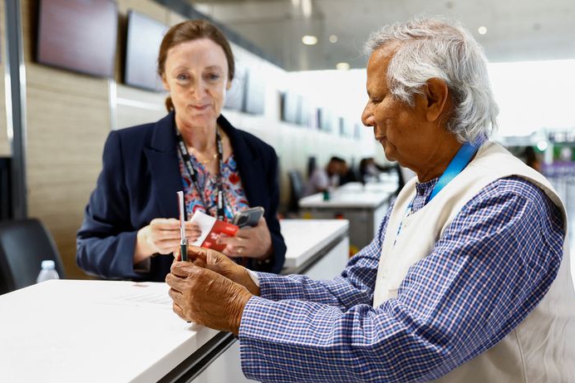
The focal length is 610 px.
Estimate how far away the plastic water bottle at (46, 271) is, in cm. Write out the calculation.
Edge pixels: (36, 279), (59, 279)
True size ≈ 9.4 cm
Size in the image = 59 − 36 = 23 px
Depth = focal length × true size / size in the image = 610 × 9.4 / 23 = 249.3 cm
